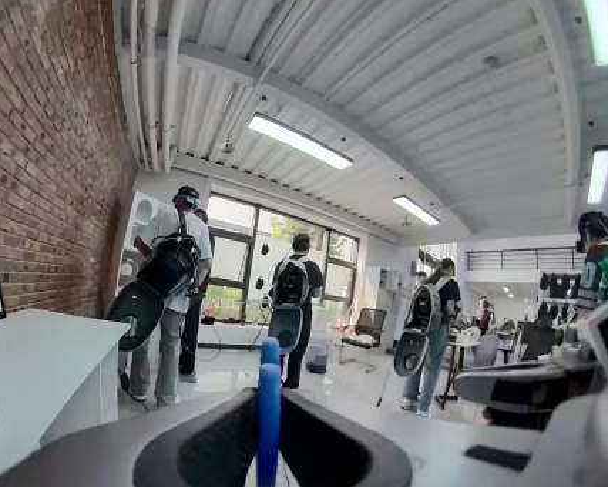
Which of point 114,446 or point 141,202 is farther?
point 141,202

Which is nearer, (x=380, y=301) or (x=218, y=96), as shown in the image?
(x=218, y=96)

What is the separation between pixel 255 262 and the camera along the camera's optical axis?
12.373ft

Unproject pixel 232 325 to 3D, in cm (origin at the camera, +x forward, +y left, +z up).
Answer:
(308.6, 111.1, -128.3)

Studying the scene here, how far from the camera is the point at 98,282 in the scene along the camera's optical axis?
1.670 metres

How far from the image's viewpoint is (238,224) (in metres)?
3.680

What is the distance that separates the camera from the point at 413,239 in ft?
16.217

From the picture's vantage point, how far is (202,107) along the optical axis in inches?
84.69

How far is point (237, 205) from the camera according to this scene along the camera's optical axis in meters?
3.705

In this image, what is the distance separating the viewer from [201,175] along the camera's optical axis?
3.174 metres

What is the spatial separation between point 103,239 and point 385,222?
16.837ft

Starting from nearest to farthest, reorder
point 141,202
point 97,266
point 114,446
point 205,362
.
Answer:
point 114,446 < point 97,266 < point 141,202 < point 205,362

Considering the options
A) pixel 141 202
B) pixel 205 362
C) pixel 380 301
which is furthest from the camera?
pixel 380 301

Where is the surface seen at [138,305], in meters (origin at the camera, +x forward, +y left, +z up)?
(0.999, 0.967, -0.337)

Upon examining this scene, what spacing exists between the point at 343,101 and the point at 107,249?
3.010m

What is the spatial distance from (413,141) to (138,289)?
3.126 metres

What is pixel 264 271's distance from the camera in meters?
3.835

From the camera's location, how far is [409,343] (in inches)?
78.06

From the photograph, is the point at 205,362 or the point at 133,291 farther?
the point at 205,362

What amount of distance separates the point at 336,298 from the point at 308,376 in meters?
2.098

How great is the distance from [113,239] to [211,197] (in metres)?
1.756

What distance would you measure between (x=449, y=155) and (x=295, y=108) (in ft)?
6.542

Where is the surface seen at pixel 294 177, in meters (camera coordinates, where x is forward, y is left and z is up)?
(3.619, 0.149, 1.111)
